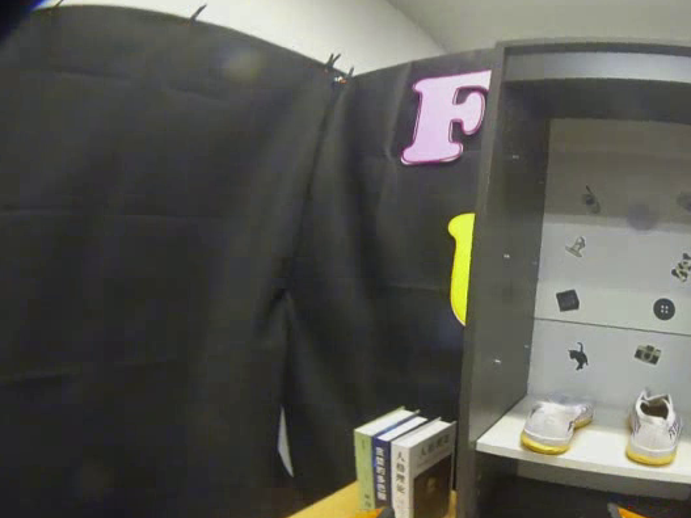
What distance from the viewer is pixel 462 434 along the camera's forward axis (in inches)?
18.16

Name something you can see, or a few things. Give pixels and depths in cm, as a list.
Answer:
- shoe cabinet (502, 291): 54.2 cm

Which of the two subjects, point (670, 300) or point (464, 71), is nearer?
point (670, 300)

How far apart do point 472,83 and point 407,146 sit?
0.240 metres

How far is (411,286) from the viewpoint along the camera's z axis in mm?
953

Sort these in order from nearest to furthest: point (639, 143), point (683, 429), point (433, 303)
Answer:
point (683, 429), point (639, 143), point (433, 303)

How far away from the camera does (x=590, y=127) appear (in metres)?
0.680

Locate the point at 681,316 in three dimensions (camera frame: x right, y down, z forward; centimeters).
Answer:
(53.2, 8.7, 53.1)

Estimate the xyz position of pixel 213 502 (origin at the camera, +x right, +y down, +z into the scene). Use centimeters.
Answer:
(-39.4, 63.1, 88.1)

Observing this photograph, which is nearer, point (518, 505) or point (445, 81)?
point (518, 505)

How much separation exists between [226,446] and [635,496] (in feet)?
2.984

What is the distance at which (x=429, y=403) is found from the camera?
0.890 m

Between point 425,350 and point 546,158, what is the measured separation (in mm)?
527

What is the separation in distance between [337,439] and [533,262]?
68.9 centimetres

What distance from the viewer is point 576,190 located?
0.684 m

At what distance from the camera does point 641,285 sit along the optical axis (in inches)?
23.00

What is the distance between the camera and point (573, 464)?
1.245 feet

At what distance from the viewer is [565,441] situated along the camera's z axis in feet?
1.325
